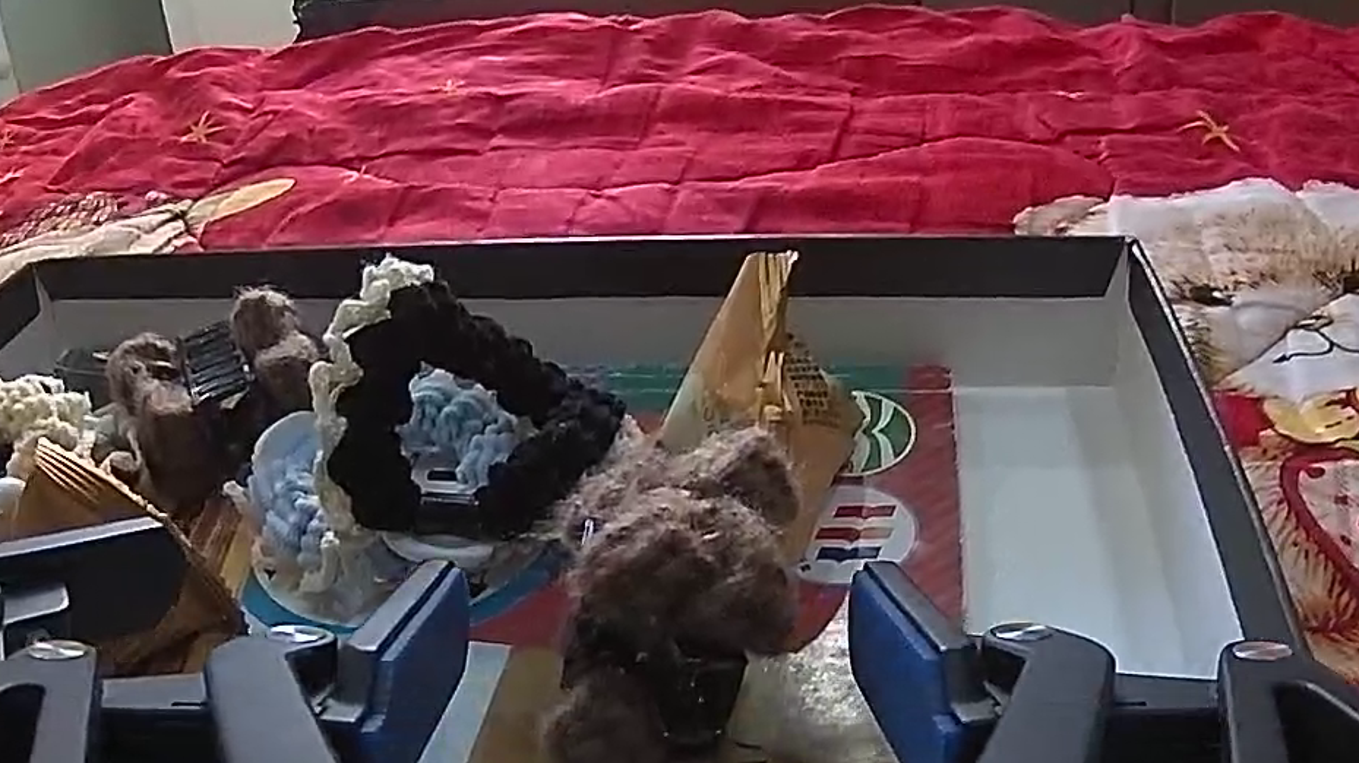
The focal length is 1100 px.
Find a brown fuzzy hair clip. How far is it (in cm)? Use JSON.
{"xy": [680, 588], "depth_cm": 14.5}
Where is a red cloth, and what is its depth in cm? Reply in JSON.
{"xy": [859, 120], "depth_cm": 43.2}
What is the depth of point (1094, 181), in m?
0.36
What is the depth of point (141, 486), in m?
0.23
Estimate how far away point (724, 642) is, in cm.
14.6
